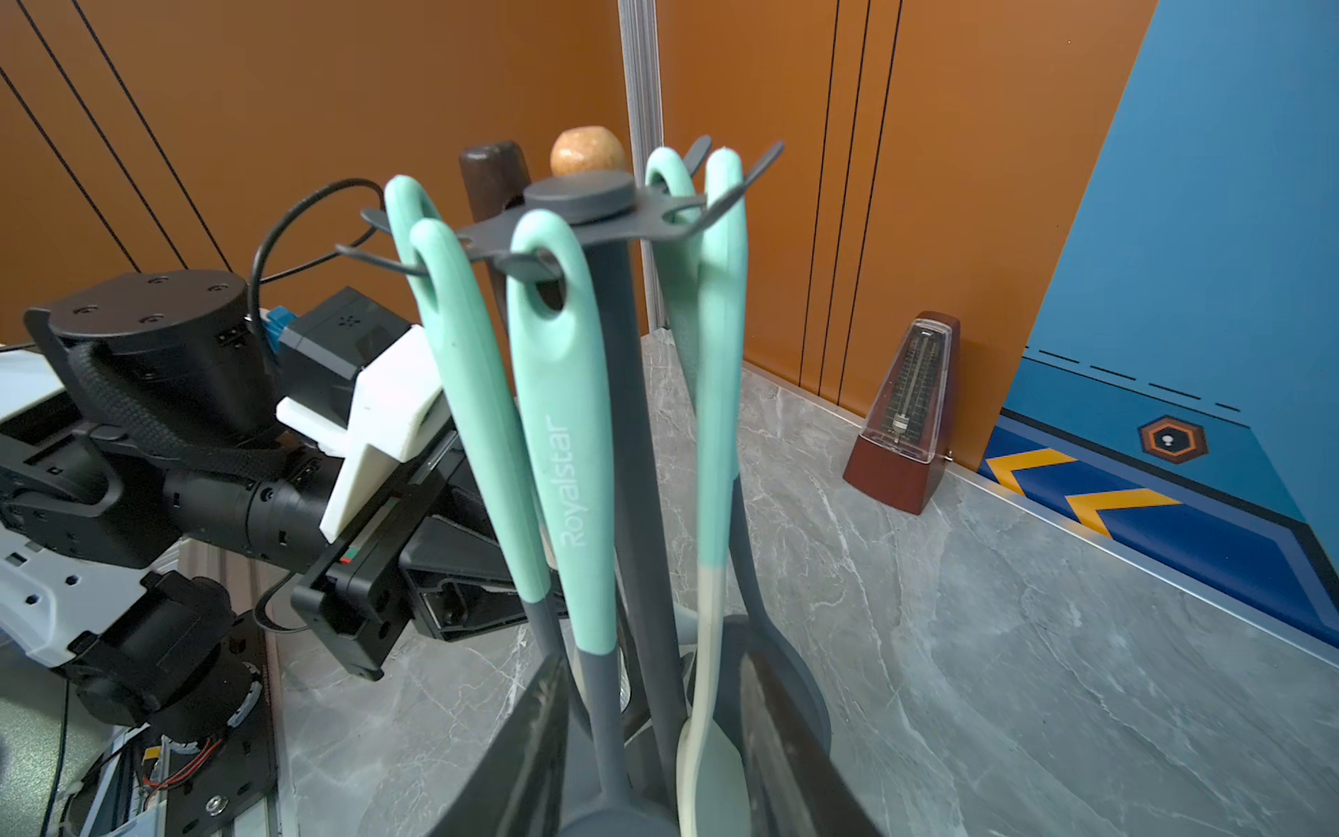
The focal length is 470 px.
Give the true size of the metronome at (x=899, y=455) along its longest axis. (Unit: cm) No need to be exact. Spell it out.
Twenty centimetres.
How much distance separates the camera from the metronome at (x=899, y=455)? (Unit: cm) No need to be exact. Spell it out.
Fifty-two centimetres.
